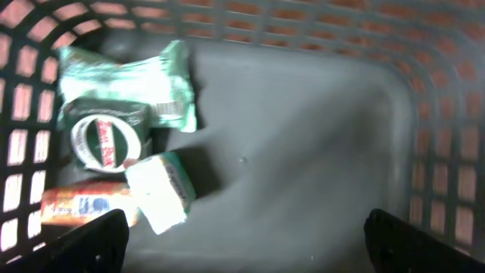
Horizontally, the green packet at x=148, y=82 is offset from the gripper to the left.
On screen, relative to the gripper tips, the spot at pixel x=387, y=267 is lower.
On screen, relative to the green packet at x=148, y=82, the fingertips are lower.
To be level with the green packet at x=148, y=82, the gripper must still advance 13.7 cm.
